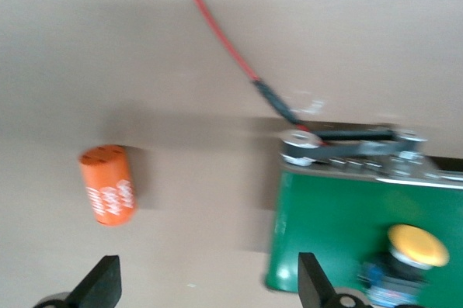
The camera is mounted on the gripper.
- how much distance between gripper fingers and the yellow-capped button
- ~191 mm
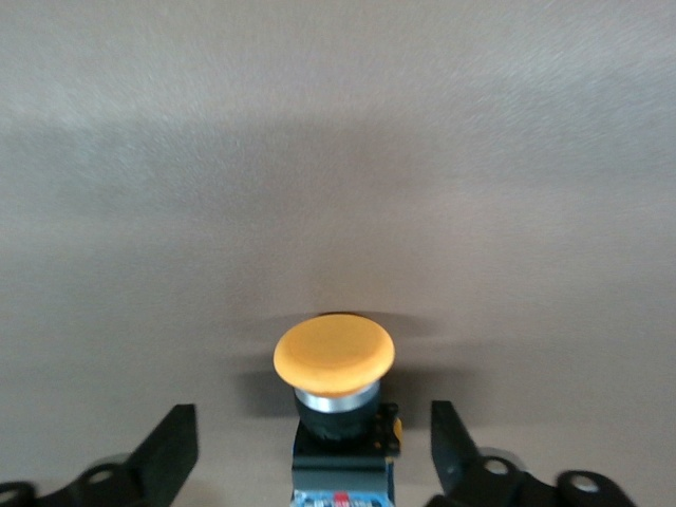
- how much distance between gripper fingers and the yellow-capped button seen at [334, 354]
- ~49 mm
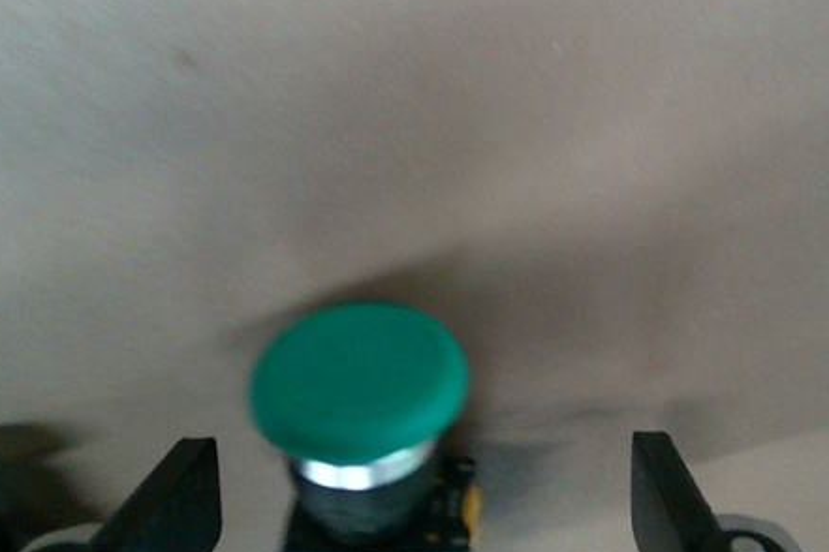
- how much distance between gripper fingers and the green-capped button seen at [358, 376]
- ~45 mm
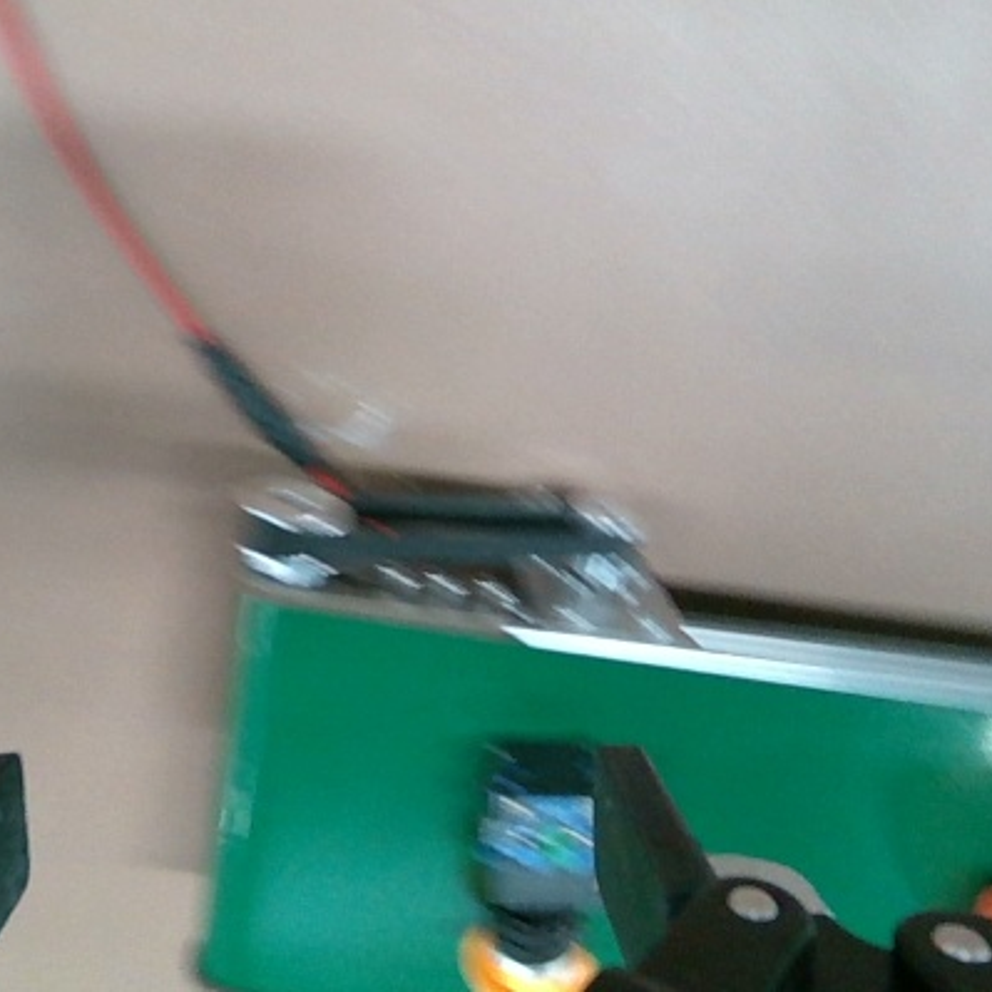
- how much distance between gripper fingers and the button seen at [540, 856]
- ~168 mm
